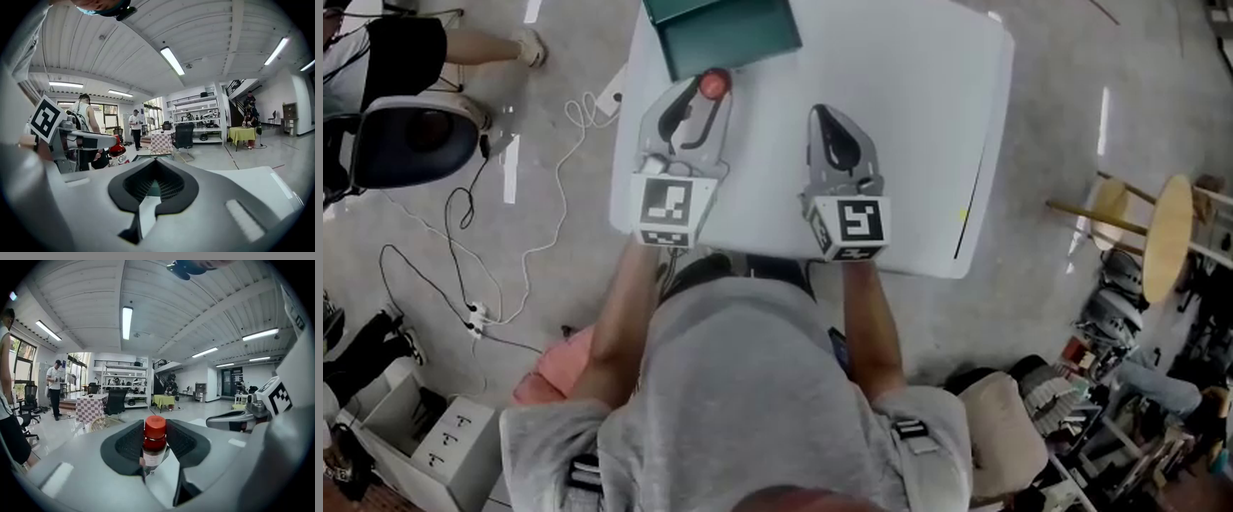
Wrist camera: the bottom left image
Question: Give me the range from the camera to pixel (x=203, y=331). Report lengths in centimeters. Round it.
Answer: 192 centimeters.

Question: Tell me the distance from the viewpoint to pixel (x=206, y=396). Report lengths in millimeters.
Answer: 4441 millimeters.

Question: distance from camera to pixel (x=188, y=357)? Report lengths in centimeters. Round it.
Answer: 439 centimeters.

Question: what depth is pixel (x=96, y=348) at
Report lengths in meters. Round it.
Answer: 2.86 meters.

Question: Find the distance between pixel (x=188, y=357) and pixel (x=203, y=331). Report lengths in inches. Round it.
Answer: 100 inches.

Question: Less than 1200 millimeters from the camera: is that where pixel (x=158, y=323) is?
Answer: No.

